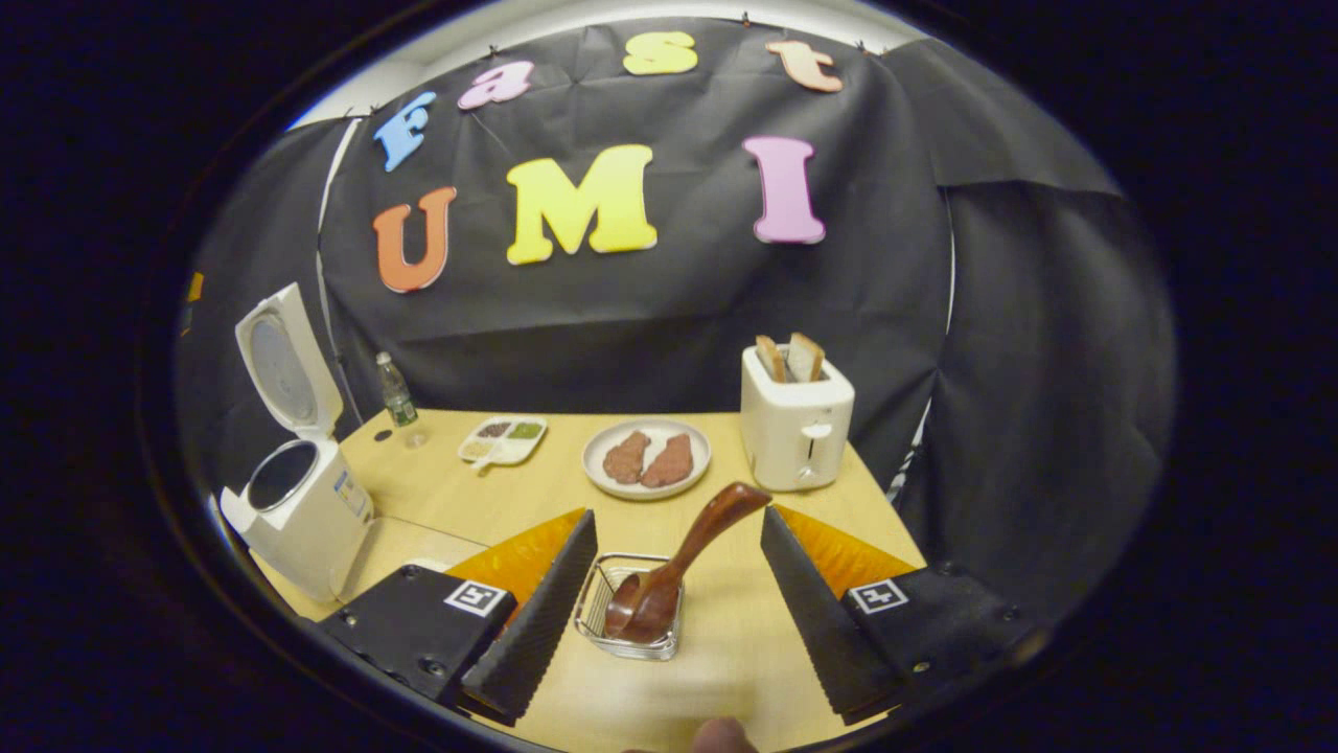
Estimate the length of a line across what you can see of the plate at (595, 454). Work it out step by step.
Real size ~ 19.9 cm
Edge pixels: (583, 459), (710, 459)
Size in the image = 710 - 583 = 127 px
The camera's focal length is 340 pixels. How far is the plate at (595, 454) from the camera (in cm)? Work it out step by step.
Depth = focal length * real size / size in the image = 340 * 19.9 / 127 = 53.3 cm
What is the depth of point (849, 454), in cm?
47.8
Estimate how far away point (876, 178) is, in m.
0.568
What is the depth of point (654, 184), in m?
0.626
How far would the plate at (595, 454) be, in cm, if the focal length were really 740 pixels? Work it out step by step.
Depth = focal length * real size / size in the image = 740 * 19.9 / 127 = 116.0 cm
